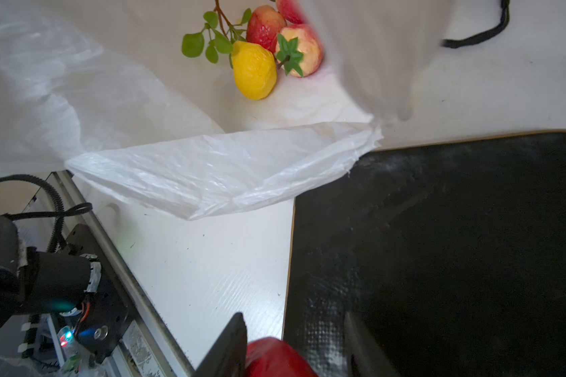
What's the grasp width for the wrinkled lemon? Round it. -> 0.05 metres.
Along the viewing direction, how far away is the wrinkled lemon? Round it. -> 0.26 metres.
